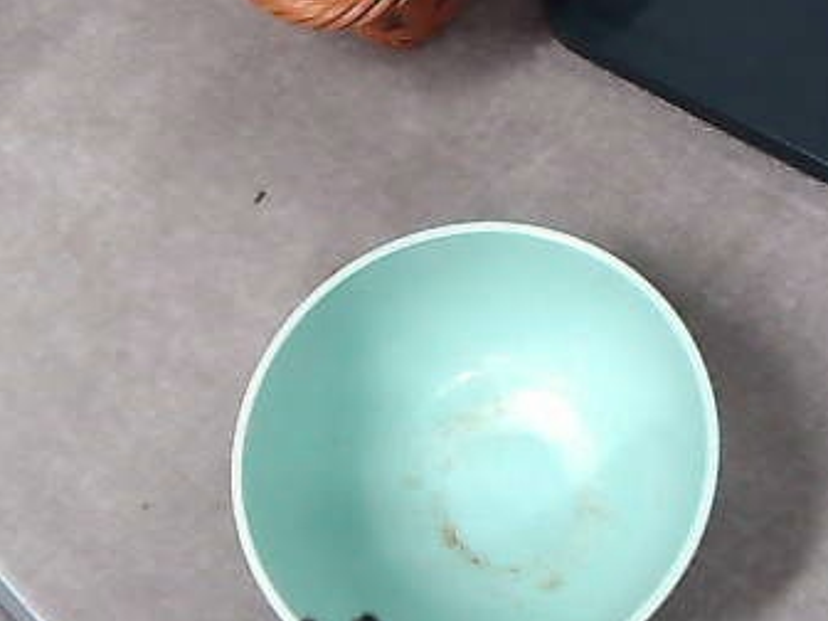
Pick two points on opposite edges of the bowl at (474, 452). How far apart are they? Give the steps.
Actual size ≈ 11.4 cm
Edges: (241, 399), (707, 516)
Apparent size = √((707 − 241)² + (516 − 399)²) = 480 px
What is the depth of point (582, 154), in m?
0.344
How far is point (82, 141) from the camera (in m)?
0.415
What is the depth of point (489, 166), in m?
0.354
